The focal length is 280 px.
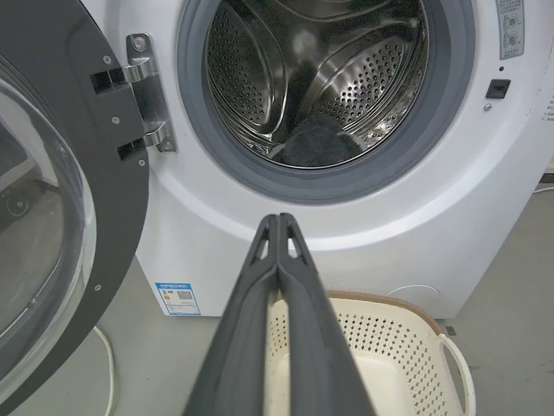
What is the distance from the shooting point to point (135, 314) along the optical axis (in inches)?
25.10

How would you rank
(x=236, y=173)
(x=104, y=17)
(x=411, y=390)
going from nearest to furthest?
(x=104, y=17) < (x=236, y=173) < (x=411, y=390)

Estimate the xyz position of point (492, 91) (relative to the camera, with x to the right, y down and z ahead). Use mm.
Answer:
(252, -137, 319)

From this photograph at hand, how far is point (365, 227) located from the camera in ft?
1.474

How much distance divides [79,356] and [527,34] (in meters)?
0.879

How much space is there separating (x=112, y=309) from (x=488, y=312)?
84.5 cm

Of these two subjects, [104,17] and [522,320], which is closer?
[104,17]

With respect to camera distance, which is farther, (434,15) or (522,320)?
(522,320)

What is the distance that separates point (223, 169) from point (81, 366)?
50.7cm

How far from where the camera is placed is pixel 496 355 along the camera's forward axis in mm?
541

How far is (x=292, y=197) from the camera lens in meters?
0.428

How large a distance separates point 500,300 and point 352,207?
0.494 metres

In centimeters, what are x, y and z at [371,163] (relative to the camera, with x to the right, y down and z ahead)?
(14.1, -6.6, 42.1)

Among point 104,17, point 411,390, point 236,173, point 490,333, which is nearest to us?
point 104,17

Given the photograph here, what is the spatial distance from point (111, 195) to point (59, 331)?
14.2cm

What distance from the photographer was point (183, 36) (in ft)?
0.983

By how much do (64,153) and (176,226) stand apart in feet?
0.679

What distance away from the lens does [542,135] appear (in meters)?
0.329

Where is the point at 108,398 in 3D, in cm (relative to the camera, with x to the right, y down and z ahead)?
(-30.7, 34.8, 50.6)

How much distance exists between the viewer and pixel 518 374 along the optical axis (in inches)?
20.07

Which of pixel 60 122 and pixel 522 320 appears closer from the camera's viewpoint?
pixel 60 122

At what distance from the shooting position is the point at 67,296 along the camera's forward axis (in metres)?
0.227

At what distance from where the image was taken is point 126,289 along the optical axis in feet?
2.260
